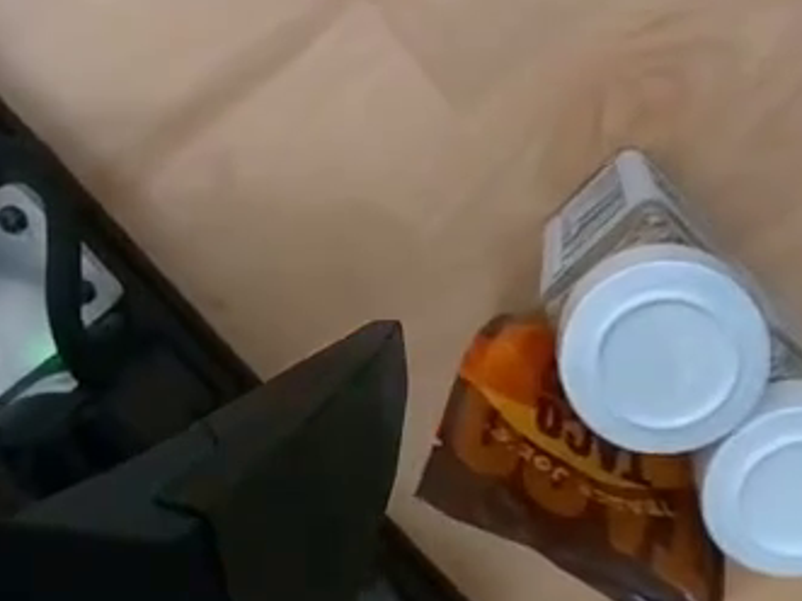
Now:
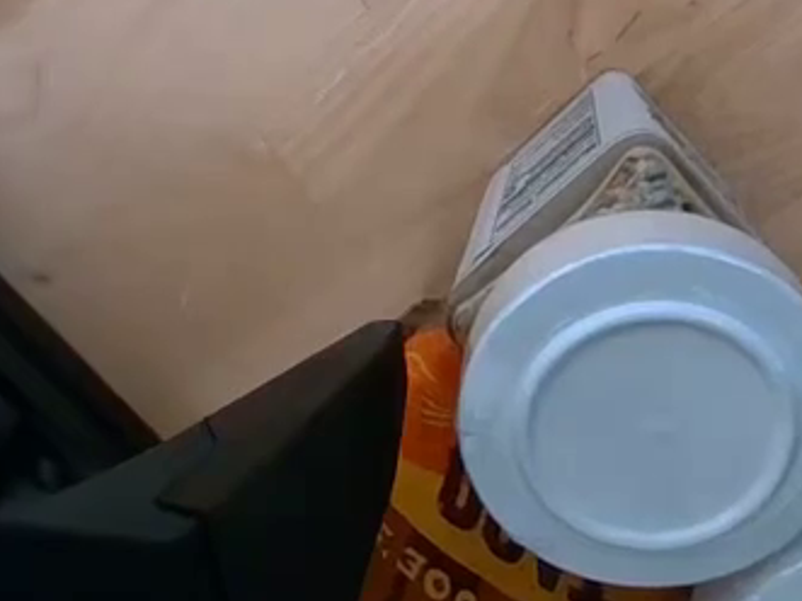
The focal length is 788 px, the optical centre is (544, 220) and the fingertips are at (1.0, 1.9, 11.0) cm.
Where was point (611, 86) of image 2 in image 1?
[629, 162]
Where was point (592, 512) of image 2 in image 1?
[635, 411]
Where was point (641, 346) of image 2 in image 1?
[653, 315]
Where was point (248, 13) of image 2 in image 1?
[373, 117]
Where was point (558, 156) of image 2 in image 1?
[598, 212]
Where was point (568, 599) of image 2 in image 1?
[620, 478]
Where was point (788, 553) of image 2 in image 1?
[745, 426]
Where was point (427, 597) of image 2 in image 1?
[538, 469]
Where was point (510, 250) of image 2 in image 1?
[576, 271]
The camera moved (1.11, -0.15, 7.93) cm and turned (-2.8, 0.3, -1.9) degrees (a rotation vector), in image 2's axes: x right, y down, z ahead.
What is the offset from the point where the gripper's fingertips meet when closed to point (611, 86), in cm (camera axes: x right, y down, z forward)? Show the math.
In image 1: (629, 162)
Lens distortion: small
Corrected for the turn = (629, 162) rotated by (2.8, -0.3, 1.9) degrees = (628, 126)
Disparity in y = 126 - 86 = 40 px
Pixels from centre = 126 - 220 = -94 px
Depth = (focal length * move down - pixels from centre * move ahead) / disparity = (788 * (-0.15) - (-94) * 7.93) / 40 = (-118.2 - (-745.42)) / 40 = 627.22 / 40 = 15.7 cm
Right of the camera = (x - centre x) * depth / focal length = (611 - 544) * 15.7 / 788 = 1.3 cm
Down from the camera = (y - centre y) * depth / focal length = (86 - 220) * 15.7 / 788 = -2.7 cm
From the fingertips = (right, down, depth) - fingertips = (1.3, -2.7, 15.7) - (1.0, 1.9, 11.0) = (0.3, -4.6, 4.7) cm
Between the fingers? no
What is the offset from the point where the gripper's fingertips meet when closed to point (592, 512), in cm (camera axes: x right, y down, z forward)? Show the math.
In image 1: (635, 411)
Lens distortion: small
Corrected for the turn = (635, 411) rotated by (2.8, -0.3, 1.9) degrees = (624, 373)
Disparity in y = 373 - 512 = -139 px
Pixels from centre = 373 - 220 = 153 px
Depth = (focal length * move down - pixels from centre * move ahead) / disparity = (788 * (-0.15) - 153 * 7.93) / (-139) = (-118.2 - 1213.29) / (-139) = -1331.49 / (-139) = 9.6 cm
Right of the camera = (x - centre x) * depth / focal length = (592 - 544) * 9.6 / 788 = 0.6 cm
Down from the camera = (y - centre y) * depth / focal length = (512 - 220) * 9.6 / 788 = 3.6 cm
From the fingertips = (right, down, depth) - fingertips = (0.6, 3.6, 9.6) - (1.0, 1.9, 11.0) = (-0.4, 1.7, -1.4) cm
Between the fingers? maybe
